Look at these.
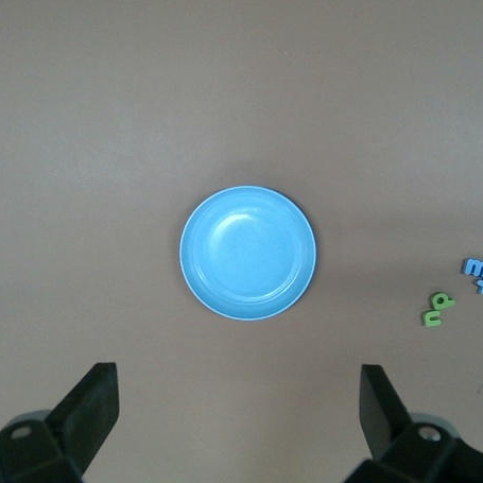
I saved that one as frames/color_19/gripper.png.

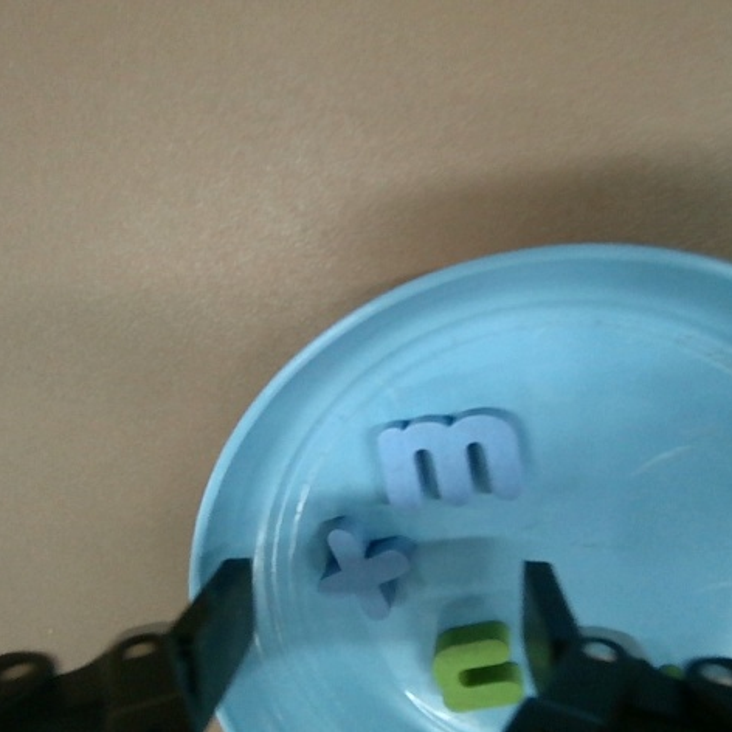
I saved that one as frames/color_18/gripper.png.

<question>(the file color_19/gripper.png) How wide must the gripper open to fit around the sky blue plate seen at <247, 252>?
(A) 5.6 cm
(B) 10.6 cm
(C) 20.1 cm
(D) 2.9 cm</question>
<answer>(C)</answer>
